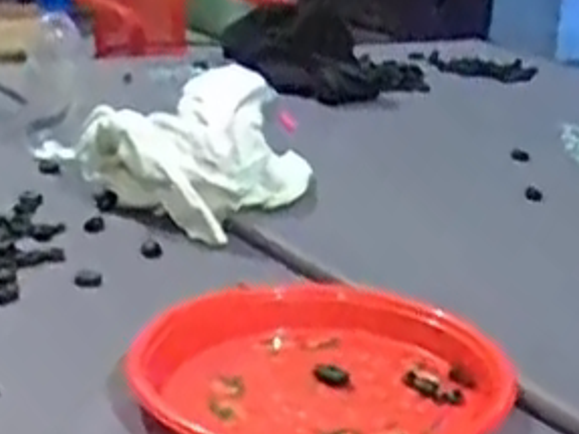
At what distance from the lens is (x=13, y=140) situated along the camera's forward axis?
4.411 ft

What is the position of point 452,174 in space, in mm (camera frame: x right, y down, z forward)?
(209, -54, 1454)

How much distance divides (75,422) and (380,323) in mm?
245

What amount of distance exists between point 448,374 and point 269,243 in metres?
0.27

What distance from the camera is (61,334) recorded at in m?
0.90

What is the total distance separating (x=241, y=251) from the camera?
1.04 meters

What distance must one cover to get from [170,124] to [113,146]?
0.06m

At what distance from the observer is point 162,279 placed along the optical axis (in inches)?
39.57

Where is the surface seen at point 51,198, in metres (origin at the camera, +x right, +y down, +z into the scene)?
(-0.236, -0.017, 1.169)

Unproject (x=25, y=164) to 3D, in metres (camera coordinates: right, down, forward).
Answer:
(-0.286, -0.056, 1.284)

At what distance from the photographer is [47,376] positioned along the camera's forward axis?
0.83m

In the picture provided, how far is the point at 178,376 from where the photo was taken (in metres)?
0.79

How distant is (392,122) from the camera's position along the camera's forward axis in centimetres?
154.8

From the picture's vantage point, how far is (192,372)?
0.80 meters

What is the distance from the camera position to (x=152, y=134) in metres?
1.11
